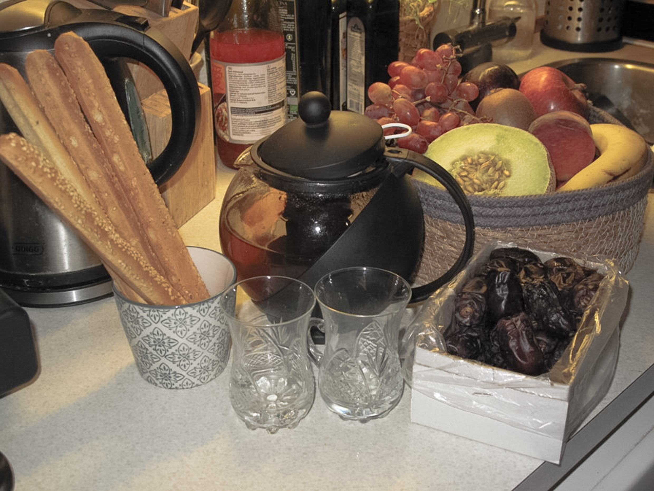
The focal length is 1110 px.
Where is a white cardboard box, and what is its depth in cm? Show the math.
Pixel: (511, 391)
Opposite edges: (411, 413), (617, 344)
Size in pixels = √((617 - 411)² + (413 - 344)²) = 217 px
Actual size ≈ 12.9 cm
Depth = focal length × actual size / size in pixels = 1110 × 12.9 / 217 = 66.0 cm
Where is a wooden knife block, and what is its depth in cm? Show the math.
Pixel: (195, 163)
Opposite edges: (163, 90), (193, 215)
Size in pixels = √((193 - 163)² + (215 - 90)²) = 129 px
Actual size ≈ 10.7 cm
Depth = focal length × actual size / size in pixels = 1110 × 10.7 / 129 = 92.1 cm
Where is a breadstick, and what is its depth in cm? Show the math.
Pixel: (127, 162)
Opposite edges: (65, 34), (196, 299)
Size in pixels = √((196 - 65)² + (299 - 34)²) = 296 px
Actual size ≈ 18.3 cm
Depth = focal length × actual size / size in pixels = 1110 × 18.3 / 296 = 68.6 cm
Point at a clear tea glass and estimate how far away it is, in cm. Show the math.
Pixel: (270, 351)
Opposite edges: (267, 276), (273, 432)
Size in pixels = √((273 - 267)² + (432 - 276)²) = 156 px
Actual size ≈ 9.8 cm
Depth = focal length × actual size / size in pixels = 1110 × 9.8 / 156 = 69.7 cm
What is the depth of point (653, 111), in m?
1.26
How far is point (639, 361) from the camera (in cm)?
76.2
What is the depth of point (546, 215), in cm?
76.9
